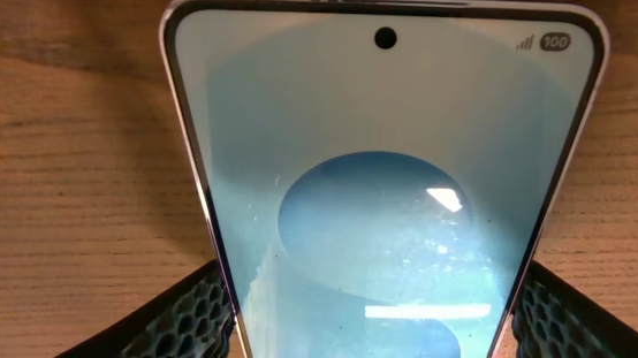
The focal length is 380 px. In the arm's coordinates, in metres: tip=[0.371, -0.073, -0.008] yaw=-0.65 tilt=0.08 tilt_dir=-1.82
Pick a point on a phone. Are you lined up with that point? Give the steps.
Phone: pixel (382, 111)
Going straight down, the gripper lands at: (365, 283)
Error right in the picture ~ 0.002 m
Error up in the picture ~ 0.050 m
Picture right, in the arm's axes = (cos(yaw), sin(yaw)) = (cos(-0.65), sin(-0.65)) = (0.796, -0.605)
Picture up, in the arm's axes = (-sin(yaw), cos(yaw)) = (0.605, 0.796)
Move = error right * picture right + error up * picture up = 0.002 * (0.796, -0.605) + 0.050 * (0.605, 0.796) = (0.032, 0.039) m
Goal = tip + move = (0.371, -0.073) + (0.032, 0.039) = (0.403, -0.034) m
Length of the move = sqrt(0.032**2 + 0.039**2) = 0.050 m
Lined up (within 0.02 m)? 0.050 >= 0.02, so no
